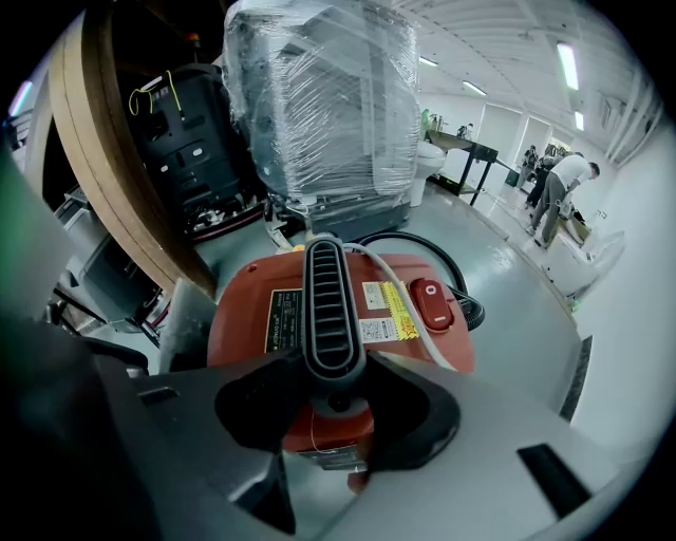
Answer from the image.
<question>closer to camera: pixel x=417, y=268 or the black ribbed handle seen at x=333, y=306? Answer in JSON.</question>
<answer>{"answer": "black ribbed handle seen at x=333, y=306"}</answer>
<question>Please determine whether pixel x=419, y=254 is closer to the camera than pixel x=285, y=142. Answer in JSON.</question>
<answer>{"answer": false}</answer>
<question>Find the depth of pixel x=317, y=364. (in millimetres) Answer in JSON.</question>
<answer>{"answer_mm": 78}</answer>
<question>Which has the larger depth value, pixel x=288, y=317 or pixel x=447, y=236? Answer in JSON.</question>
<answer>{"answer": "pixel x=447, y=236"}</answer>
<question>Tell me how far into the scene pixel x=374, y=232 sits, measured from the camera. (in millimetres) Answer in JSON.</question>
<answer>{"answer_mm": 801}</answer>
